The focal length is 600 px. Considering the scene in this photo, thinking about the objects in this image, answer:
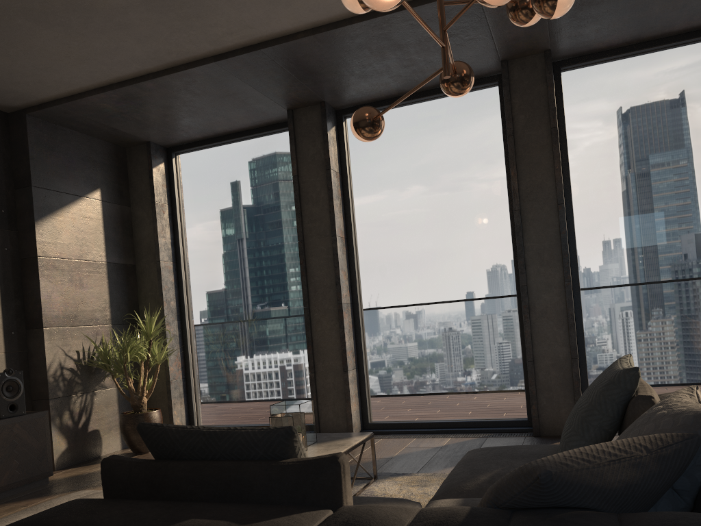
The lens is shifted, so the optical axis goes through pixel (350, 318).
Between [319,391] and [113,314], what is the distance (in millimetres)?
2156

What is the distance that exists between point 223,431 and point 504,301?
3.87 metres

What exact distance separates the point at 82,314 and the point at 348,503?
4.66 meters

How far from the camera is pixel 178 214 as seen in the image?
20.6 ft

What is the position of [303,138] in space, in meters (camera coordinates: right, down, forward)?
(-0.43, -1.64, 5.48)

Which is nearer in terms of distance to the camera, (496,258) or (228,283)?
(496,258)

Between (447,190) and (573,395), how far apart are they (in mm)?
2021

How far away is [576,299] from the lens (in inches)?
193

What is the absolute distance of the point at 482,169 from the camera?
5.19 metres

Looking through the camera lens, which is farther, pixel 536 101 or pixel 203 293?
pixel 203 293

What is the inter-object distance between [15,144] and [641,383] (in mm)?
5134

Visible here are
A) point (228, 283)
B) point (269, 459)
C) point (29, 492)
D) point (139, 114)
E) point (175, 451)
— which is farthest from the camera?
point (228, 283)

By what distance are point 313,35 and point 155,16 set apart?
1032mm

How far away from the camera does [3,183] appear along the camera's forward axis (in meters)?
5.05

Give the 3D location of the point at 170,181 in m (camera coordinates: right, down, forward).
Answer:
(-1.87, -1.43, 6.28)

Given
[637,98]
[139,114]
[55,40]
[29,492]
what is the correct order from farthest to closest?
[139,114] → [637,98] → [29,492] → [55,40]

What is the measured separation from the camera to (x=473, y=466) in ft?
8.50

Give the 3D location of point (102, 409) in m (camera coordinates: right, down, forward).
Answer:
(-2.30, 0.85, 5.60)

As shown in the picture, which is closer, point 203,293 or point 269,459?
point 269,459

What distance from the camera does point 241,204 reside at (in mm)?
6036

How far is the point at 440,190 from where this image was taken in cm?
532

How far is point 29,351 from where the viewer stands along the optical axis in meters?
5.13

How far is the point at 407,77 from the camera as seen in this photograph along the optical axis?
5.01 m
